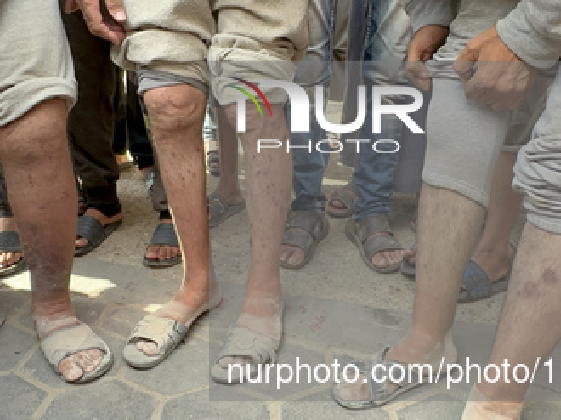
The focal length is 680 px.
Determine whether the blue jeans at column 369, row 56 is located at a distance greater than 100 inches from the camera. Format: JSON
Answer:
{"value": false}
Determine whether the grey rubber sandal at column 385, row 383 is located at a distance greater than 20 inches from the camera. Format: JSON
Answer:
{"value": true}
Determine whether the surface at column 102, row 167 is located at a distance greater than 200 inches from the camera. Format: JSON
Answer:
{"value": false}
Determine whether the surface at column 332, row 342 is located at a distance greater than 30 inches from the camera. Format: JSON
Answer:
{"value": true}
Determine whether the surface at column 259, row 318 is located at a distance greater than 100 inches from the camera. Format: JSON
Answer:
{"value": false}
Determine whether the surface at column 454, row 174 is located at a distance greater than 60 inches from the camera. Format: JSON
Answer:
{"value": false}
